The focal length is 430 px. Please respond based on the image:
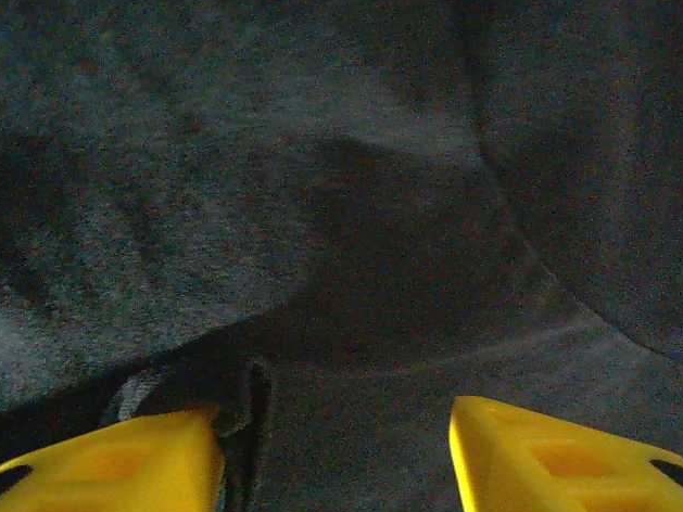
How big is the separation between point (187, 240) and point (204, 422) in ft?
0.118

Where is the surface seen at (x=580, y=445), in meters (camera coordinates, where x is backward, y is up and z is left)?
(-0.070, -0.031, -0.039)

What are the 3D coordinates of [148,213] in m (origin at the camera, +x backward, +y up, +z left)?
(-0.082, 0.008, 0.038)

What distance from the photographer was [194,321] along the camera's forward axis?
0.308 ft

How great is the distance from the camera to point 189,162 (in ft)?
0.265

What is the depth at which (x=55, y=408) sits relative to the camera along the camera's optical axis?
9.2 centimetres

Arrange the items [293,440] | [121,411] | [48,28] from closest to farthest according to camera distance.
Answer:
[48,28], [121,411], [293,440]

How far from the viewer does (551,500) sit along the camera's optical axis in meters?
0.055

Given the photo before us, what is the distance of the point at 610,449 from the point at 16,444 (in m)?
0.118

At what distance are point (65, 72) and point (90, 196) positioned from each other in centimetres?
2.1

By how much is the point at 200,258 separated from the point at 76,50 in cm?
4.2

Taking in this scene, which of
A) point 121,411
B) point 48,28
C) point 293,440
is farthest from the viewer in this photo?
point 293,440

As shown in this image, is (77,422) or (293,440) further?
(293,440)

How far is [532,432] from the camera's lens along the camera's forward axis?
72 mm

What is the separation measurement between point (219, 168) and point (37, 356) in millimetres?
54

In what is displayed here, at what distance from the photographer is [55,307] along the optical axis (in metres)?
0.084

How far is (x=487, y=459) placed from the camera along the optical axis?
76mm

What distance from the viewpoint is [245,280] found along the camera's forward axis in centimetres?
9.4

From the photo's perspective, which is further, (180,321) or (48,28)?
(180,321)

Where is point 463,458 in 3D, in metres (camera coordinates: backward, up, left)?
(-0.089, -0.043, -0.026)

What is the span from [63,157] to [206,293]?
0.037m

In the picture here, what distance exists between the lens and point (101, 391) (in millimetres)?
93

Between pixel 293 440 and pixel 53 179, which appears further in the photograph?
pixel 293 440
